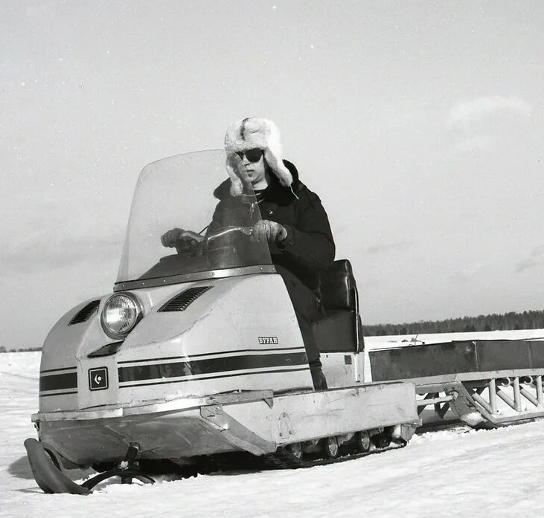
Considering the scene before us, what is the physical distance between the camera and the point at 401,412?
300 inches

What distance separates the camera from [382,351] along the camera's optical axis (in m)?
8.43

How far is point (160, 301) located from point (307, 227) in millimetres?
1375

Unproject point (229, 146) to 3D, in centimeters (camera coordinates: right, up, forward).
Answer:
(-29, 78, 714)

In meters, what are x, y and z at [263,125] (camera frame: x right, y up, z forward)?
(-0.06, 0.93, 7.14)

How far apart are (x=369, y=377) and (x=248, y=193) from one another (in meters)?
2.08

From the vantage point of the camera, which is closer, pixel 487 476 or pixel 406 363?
pixel 487 476

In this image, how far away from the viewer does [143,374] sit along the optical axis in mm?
6014

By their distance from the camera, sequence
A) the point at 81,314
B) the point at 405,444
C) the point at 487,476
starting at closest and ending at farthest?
the point at 487,476
the point at 81,314
the point at 405,444

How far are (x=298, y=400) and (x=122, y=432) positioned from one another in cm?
112

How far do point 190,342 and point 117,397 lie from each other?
53 centimetres

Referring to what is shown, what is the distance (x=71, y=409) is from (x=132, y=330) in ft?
1.95

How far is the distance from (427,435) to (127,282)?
335 centimetres

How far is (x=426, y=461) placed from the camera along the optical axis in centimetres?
654

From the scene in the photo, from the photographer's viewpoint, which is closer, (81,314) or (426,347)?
(81,314)

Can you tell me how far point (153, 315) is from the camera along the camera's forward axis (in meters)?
6.27

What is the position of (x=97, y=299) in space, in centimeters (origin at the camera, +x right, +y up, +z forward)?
(-114, -26, 676)

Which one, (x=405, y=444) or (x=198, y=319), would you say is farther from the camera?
(x=405, y=444)

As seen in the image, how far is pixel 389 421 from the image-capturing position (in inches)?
292

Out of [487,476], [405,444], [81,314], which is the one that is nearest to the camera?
[487,476]

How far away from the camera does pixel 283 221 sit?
727 cm

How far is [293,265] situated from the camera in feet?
23.6

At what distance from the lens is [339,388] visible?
22.9ft
